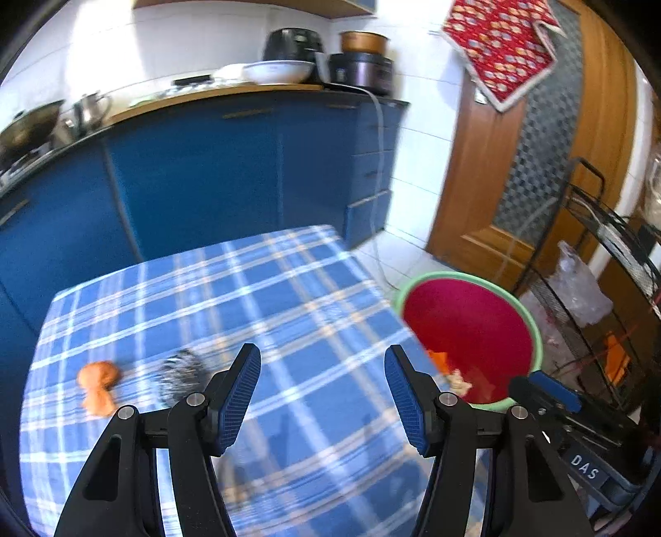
[request] Which is further into the scene, the grey steel-wool ball located at 180,374 or the blue plaid tablecloth located at 264,296?
[reply] Looks like the blue plaid tablecloth.
[request] How far off is the blue plaid tablecloth located at 264,296 from the grey steel-wool ball located at 180,374? Roughly is fine.
[reply] Close to 6 inches.
[request] Can you tell how far pixel 460,196 is from the camera? Roughly is fine.
[reply] Pixel 460,196 sits about 41 inches away.
[request] What's the depth of pixel 270,446 in this frame? Roughly is fine.
[reply] It's about 7 inches away.
[request] I'd like to know which is nearer the camera: pixel 338,486 or pixel 154,151.
[reply] Pixel 338,486, I think.
[request] From where the camera sits, does pixel 370,303 lie nearer than pixel 392,374? (Y/N)
[reply] N
[request] Straight-line distance, pixel 370,303 to pixel 154,151? Roughly is fine.
[reply] Best guess: 21 inches.
[request] Depth estimate for pixel 126,298, please. Roughly is fine.
[reply] Approximately 12 inches.
